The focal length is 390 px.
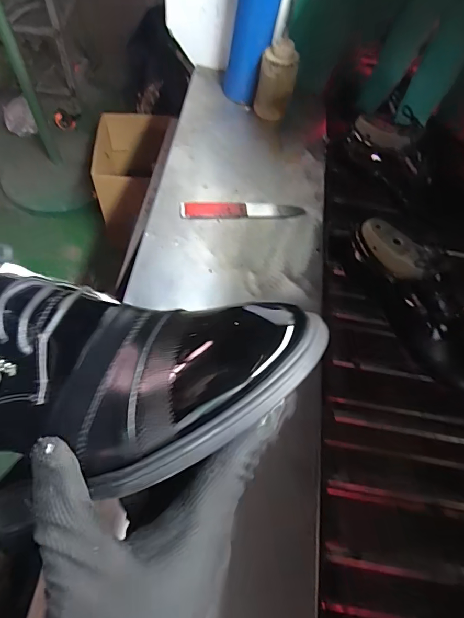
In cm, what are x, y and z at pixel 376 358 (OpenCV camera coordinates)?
(17.4, 5.6, 49.3)

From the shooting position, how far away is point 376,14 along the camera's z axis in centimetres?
52.6

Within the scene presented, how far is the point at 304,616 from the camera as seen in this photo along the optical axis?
35.9 centimetres

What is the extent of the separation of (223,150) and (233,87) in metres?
0.116

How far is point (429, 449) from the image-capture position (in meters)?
0.635

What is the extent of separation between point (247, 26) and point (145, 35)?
101.8 centimetres

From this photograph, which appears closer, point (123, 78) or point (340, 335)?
point (340, 335)

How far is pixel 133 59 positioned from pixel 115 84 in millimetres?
204

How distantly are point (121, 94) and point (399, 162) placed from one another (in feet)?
4.784

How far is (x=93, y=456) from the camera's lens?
0.657 ft

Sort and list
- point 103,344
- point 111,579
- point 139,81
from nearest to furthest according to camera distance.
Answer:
point 111,579, point 103,344, point 139,81

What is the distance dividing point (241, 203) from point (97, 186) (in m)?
0.670

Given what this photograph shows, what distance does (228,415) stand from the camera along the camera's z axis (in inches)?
7.06

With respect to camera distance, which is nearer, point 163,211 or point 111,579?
point 111,579

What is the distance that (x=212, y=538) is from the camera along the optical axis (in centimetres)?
18.5

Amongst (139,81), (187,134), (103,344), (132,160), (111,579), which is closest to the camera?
(111,579)

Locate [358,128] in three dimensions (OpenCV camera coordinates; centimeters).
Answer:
(19.2, -27.9, 58.3)

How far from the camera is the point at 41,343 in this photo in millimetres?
207

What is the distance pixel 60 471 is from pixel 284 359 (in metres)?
0.116

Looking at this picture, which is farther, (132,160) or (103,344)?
(132,160)

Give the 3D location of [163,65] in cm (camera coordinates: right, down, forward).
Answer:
(-25.9, -91.7, 136.0)

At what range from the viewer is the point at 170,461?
18.2 cm

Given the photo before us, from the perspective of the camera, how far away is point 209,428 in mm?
180
